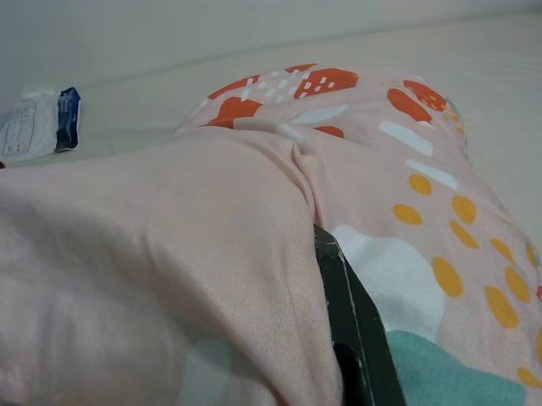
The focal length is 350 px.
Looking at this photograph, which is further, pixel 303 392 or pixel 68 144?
pixel 68 144

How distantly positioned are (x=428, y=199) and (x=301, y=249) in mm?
91

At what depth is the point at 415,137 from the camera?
0.20m

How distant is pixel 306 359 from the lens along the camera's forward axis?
0.204ft

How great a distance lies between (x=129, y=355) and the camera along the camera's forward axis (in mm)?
79

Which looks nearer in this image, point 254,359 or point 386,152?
point 254,359

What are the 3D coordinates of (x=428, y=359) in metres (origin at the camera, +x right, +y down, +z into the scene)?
(0.038, 0.038, 0.083)

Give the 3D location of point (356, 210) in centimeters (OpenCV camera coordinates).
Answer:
(3.0, 0.3, 12.5)

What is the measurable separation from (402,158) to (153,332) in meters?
0.14

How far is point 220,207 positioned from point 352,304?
39 mm

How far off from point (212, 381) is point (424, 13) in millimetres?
1116

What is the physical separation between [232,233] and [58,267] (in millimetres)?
48

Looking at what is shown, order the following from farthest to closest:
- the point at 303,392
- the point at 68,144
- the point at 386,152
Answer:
the point at 68,144 > the point at 386,152 > the point at 303,392

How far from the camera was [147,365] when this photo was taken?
0.253 ft

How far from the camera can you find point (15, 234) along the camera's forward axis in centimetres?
9.1

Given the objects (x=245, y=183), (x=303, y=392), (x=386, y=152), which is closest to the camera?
(x=303, y=392)

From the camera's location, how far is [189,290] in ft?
0.22

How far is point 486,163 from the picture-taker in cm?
50.6

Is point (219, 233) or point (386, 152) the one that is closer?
point (219, 233)

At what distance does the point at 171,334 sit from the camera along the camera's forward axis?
74 millimetres

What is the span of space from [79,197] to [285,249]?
54 millimetres

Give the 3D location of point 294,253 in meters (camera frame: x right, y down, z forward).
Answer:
(0.004, 0.011, 0.074)

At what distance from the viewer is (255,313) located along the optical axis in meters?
0.06
